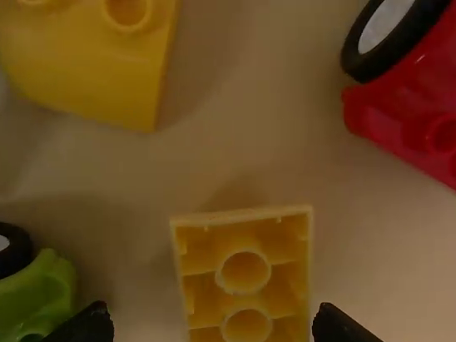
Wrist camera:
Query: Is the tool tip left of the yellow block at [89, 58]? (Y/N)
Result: N.
